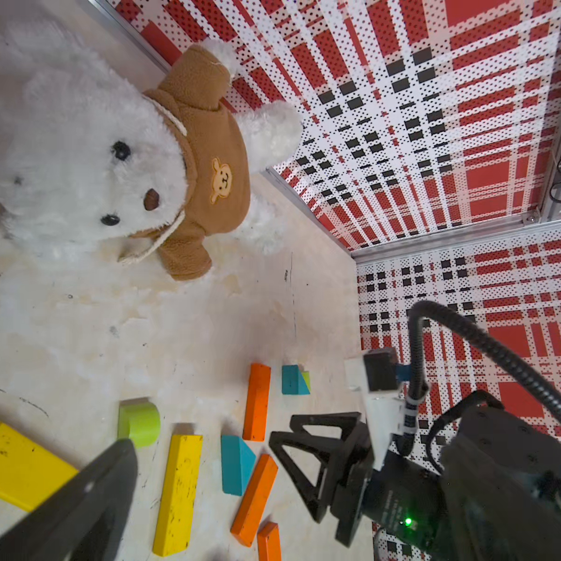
If I wanted my jaws lined up with the orange block at x=260, y=372, how far would I slide sideways?
left 3.7 cm

To point the jaws dead-on at the yellow block at x=4, y=464, how much should they move horizontally and vertically in the end effector's frame?
left 17.1 cm, down 9.2 cm

Measure the sideways offset of the plush bear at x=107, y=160 from the jaws.
left 11.5 cm

How far should the end effector advance along its axis to be level with the yellow block at x=4, y=464?
6.0 cm

How far in front of the end effector tip, along its axis, is the orange block at x=260, y=372?
26.2 cm

